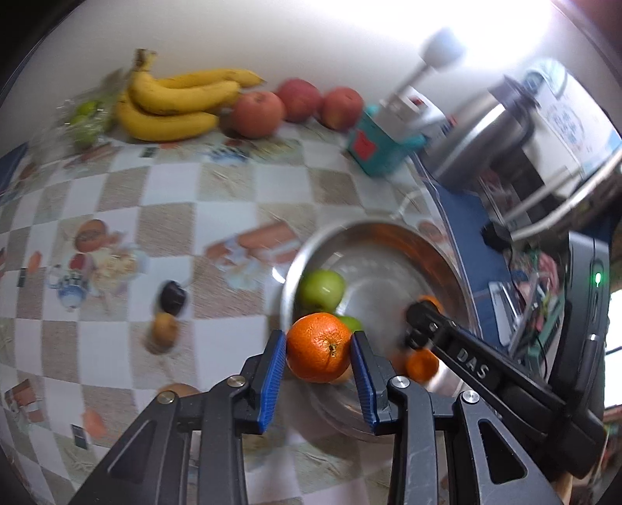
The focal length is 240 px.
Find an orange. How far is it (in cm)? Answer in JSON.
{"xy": [318, 346], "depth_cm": 11.5}
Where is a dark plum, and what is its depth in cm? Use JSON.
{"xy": [172, 298], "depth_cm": 17.4}
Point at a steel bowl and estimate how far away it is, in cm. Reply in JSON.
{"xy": [382, 233], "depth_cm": 26.6}
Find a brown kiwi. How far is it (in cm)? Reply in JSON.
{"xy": [164, 330], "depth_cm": 15.9}
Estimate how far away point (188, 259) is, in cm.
20.6
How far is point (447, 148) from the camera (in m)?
0.351
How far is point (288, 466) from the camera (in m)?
0.165
